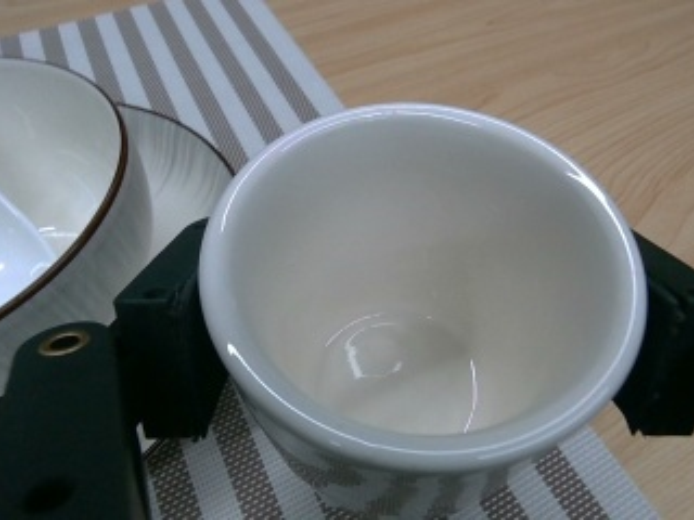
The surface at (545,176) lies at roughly 0.089 meters from the camera.
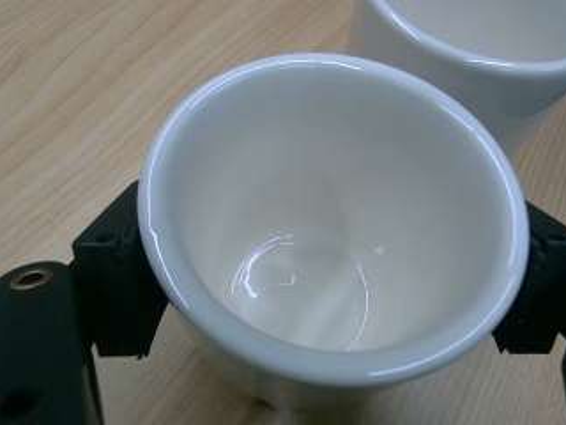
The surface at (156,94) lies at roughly 0.167 meters from the camera.
